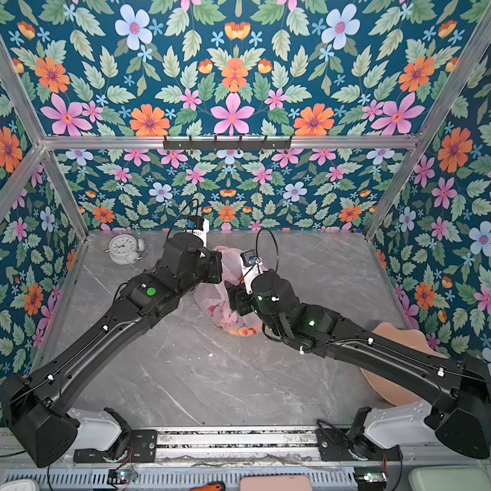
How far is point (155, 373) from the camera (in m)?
0.879
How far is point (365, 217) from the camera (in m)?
1.225
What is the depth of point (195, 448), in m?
0.764
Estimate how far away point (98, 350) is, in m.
0.445
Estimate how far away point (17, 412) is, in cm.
44.0
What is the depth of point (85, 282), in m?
1.087
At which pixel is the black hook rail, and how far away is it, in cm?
(215, 145), 93.9 cm
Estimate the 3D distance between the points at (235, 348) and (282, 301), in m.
0.449
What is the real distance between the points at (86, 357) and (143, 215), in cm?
83.8
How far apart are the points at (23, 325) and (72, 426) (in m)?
0.584
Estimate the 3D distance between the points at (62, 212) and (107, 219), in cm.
16.8
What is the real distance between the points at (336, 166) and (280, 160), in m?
0.204
